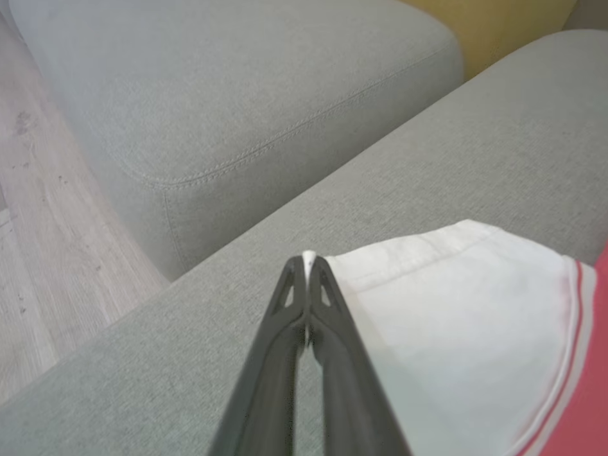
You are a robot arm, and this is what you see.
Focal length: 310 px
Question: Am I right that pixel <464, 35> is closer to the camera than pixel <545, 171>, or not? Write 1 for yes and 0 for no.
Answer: 0

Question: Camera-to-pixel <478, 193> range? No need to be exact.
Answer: around 9 inches

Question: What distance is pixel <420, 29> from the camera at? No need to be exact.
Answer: around 19 inches

